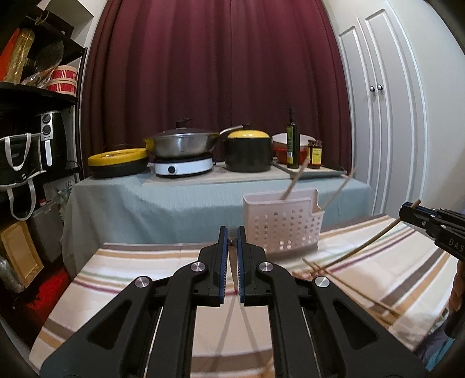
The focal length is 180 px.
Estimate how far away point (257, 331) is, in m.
0.204
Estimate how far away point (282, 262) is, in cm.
36.9
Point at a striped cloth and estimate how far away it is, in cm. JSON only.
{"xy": [228, 340], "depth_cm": 19.0}
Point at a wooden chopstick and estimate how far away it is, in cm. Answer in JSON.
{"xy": [312, 265], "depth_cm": 34.4}
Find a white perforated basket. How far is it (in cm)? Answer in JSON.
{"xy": [276, 225], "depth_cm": 35.5}
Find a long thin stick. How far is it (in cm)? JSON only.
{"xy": [359, 248], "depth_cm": 35.1}
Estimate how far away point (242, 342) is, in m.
0.186
